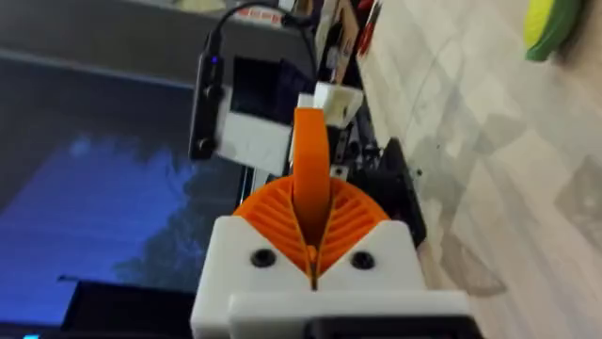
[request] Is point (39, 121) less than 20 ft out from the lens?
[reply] Yes
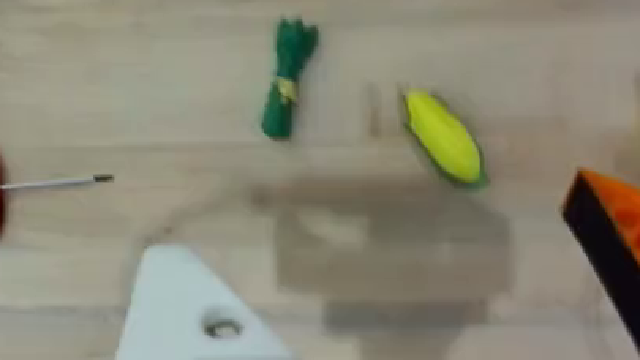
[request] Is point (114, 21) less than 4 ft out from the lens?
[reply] Yes
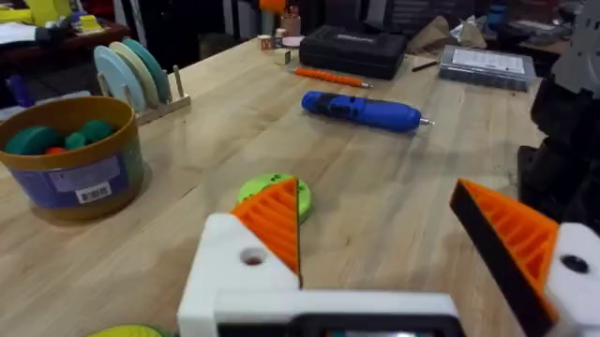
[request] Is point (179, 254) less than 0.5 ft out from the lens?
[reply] No
